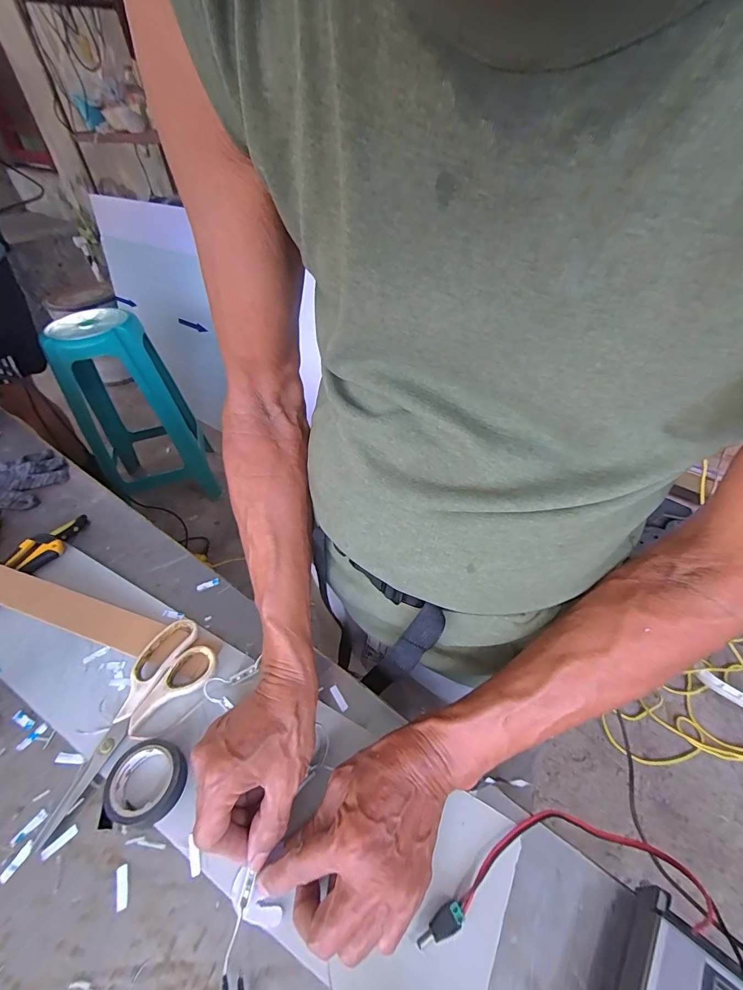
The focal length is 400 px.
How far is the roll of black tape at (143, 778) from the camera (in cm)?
32.7
